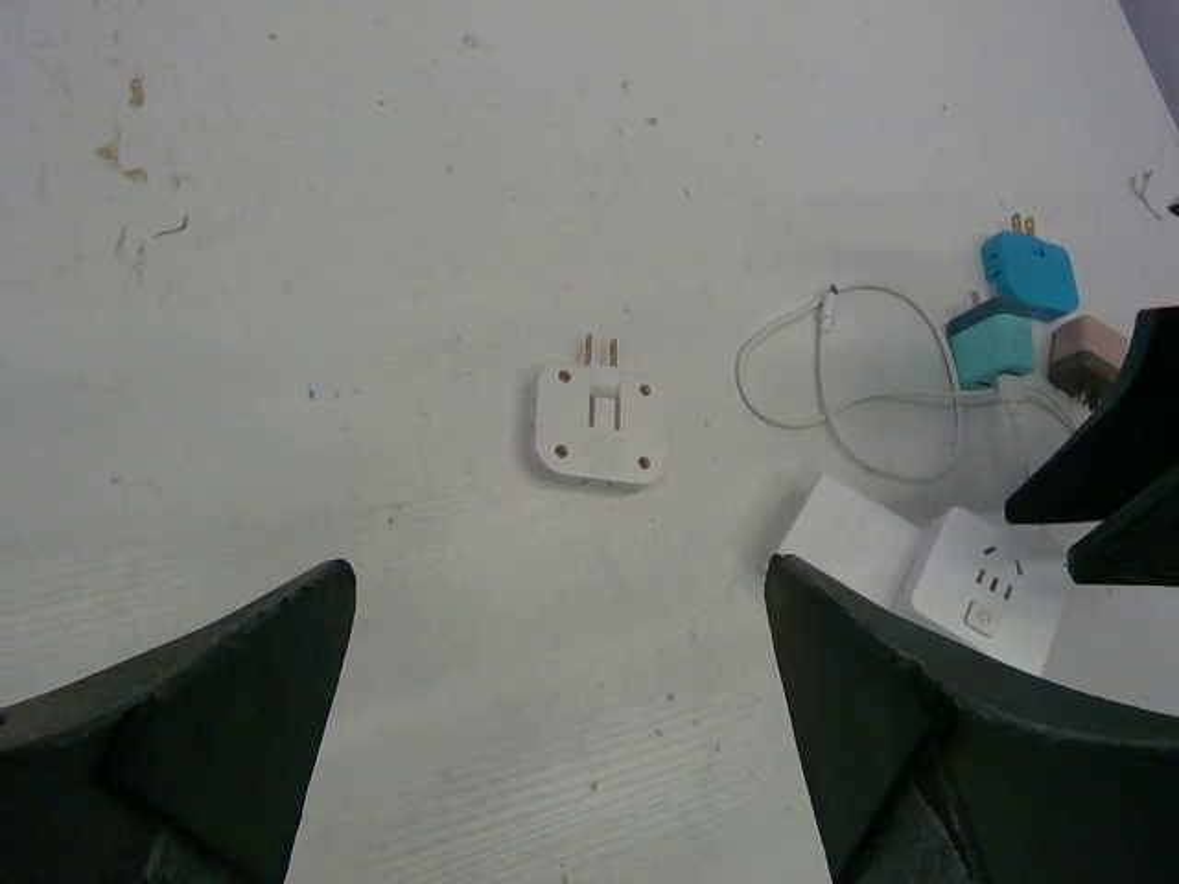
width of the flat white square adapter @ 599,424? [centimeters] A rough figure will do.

around 6 centimeters

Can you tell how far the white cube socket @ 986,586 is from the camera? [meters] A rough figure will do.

around 0.31 meters

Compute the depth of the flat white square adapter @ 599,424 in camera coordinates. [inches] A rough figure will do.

around 13 inches

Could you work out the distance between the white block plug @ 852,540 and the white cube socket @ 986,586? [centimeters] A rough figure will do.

around 6 centimeters

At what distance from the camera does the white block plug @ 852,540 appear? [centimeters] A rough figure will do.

around 33 centimeters

